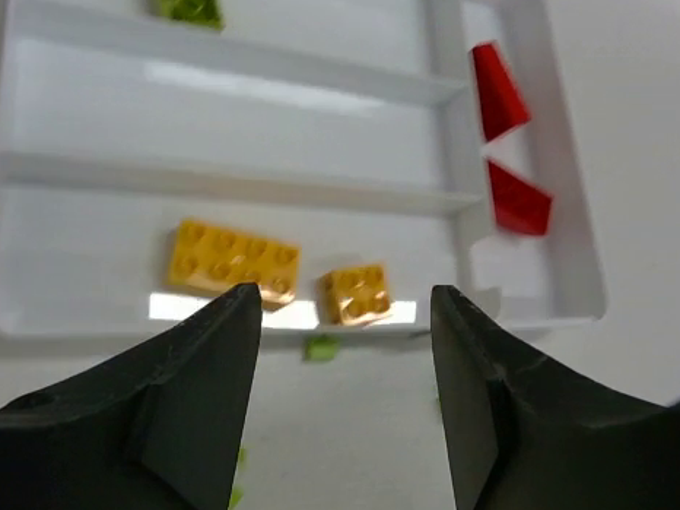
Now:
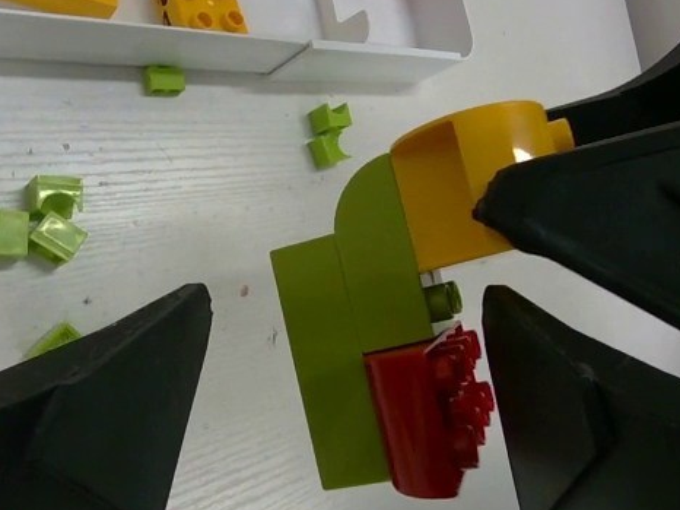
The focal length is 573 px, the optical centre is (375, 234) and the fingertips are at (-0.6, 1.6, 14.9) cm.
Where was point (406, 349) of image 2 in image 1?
out of view
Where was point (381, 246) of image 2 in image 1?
out of view
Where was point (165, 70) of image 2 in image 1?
[323, 342]
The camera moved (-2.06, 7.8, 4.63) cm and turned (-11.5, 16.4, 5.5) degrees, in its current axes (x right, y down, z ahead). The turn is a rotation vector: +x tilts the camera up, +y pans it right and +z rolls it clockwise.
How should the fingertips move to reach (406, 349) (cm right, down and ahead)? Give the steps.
Match in image 1: out of view, so can't triangulate
Estimated depth ~ 13.4 cm
Right of the camera = (x - centre x) * depth / focal length = (406 - 375) * 13.4 / 573 = 0.7 cm
Down from the camera = (y - centre y) * depth / focal length = (349 - 234) * 13.4 / 573 = 2.7 cm
Offset = (right, down, depth) - fingertips = (0.7, 2.7, 13.4) - (-0.6, 1.6, 14.9) = (1.3, 1.1, -1.5) cm
Would the fingertips close on that exact spot? yes
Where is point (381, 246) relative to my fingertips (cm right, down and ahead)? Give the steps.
Match in image 1: out of view, so can't triangulate
Estimated depth ~ 13.8 cm
Right of the camera = (x - centre x) * depth / focal length = (381 - 375) * 13.8 / 573 = 0.1 cm
Down from the camera = (y - centre y) * depth / focal length = (246 - 234) * 13.8 / 573 = 0.3 cm
Offset = (right, down, depth) - fingertips = (0.1, 0.3, 13.8) - (-0.6, 1.6, 14.9) = (0.7, -1.3, -1.1) cm
Would the fingertips close on that exact spot? maybe
